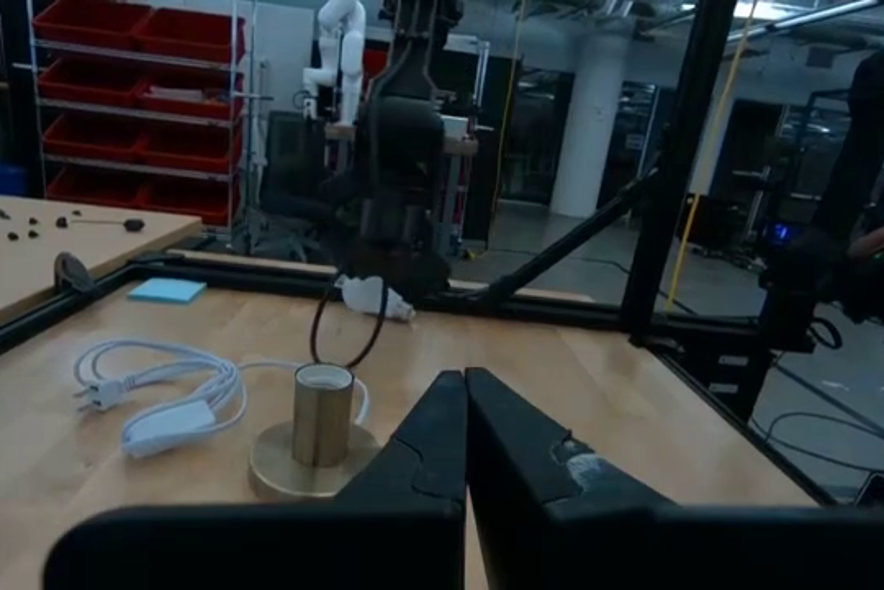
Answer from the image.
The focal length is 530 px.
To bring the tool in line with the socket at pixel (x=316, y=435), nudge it left.
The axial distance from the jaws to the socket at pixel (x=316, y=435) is 22.8 centimeters.
